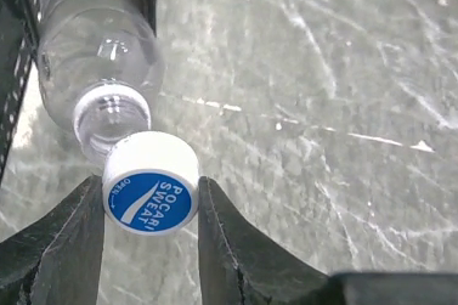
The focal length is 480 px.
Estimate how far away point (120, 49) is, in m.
0.211
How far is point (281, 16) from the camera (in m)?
0.514
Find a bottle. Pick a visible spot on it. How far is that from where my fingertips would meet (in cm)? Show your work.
Where the fingertips would meet: at (149, 192), depth ~ 14.9 cm
Bottle: at (100, 62), depth ~ 20.5 cm
Ahead = object depth - fingertip depth = 20.5 - 14.9 = 5.6 cm
Right of the fingertips ~ -2.3 cm
Down from the fingertips ~ -4.9 cm
Distance = sqrt(ahead**2 + right**2 + down**2) = sqrt(5.6**2 + (-2.3)**2 + (-4.9)**2) = 7.8 cm
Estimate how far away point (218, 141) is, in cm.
47.6
